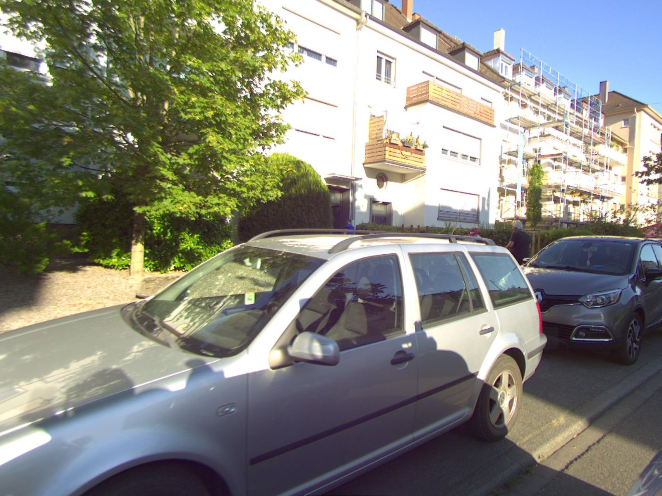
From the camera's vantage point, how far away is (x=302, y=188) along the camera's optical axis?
1262 cm

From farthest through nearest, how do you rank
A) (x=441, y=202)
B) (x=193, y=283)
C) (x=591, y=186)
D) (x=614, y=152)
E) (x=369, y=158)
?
1. (x=614, y=152)
2. (x=591, y=186)
3. (x=441, y=202)
4. (x=369, y=158)
5. (x=193, y=283)

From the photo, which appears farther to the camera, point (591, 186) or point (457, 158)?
point (591, 186)

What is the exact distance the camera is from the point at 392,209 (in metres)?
19.6

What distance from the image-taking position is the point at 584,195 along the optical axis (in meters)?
29.8

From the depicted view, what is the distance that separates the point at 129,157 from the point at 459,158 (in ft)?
55.9

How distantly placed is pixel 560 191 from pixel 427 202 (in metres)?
14.1

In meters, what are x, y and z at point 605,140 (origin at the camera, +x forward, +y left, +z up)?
(29.89, -20.53, 7.75)

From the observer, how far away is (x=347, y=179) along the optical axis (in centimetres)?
1780

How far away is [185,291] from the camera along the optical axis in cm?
295

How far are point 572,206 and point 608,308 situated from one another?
28310 millimetres

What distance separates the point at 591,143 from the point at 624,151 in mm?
9009

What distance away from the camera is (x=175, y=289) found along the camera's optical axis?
9.61 feet

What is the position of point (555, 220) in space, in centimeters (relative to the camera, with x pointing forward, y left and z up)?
(2799, -1563, 187)

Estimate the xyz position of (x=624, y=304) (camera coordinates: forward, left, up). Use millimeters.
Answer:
(5264, -3860, -706)

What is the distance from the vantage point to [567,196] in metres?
25.5

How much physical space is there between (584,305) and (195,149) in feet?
21.0

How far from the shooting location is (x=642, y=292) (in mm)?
4907

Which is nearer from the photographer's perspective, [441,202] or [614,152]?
[441,202]

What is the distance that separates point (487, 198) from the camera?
72.9 ft

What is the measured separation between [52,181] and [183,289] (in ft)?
14.7

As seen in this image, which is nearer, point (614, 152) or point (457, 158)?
point (457, 158)

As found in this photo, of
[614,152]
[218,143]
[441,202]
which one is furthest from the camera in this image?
[614,152]
